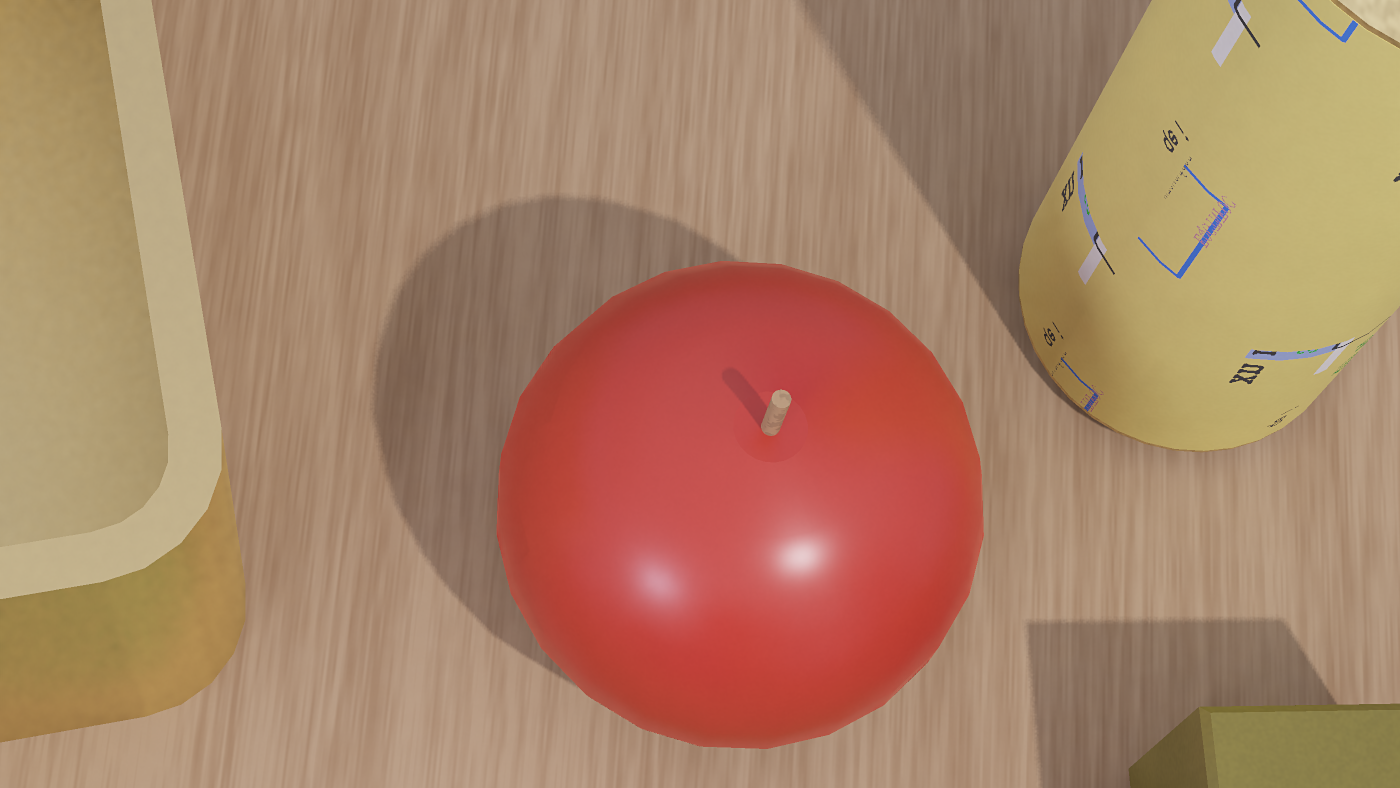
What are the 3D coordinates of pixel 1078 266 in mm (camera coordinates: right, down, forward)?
(56, -19, 393)

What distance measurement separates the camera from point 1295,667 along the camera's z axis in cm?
41.1

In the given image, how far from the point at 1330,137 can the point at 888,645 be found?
0.088 m

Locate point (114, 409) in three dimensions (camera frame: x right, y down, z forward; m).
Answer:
(-0.088, 0.002, 0.401)

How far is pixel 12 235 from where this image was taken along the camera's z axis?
0.410 metres

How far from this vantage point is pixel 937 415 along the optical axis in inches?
14.18

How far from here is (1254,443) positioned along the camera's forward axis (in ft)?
1.391

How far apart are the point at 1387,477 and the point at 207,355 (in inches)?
7.59

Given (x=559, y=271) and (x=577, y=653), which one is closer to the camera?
(x=577, y=653)

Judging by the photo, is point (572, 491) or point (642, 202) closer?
point (572, 491)

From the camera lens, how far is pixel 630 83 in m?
0.434

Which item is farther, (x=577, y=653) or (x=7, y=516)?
(x=7, y=516)

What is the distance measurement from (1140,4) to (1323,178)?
0.413 feet

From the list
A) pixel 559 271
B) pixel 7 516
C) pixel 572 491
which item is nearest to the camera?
pixel 572 491

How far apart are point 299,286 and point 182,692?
2.68 inches

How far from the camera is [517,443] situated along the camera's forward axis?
364 millimetres

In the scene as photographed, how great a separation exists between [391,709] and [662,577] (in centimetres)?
6.6

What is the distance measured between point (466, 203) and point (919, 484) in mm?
105

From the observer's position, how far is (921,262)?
42.9cm

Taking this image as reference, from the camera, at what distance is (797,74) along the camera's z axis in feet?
1.439

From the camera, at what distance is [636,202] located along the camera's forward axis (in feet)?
1.401

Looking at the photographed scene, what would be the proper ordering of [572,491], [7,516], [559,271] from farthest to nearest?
[559,271], [7,516], [572,491]

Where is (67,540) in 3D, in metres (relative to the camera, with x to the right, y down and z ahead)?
(-0.078, 0.018, 0.328)
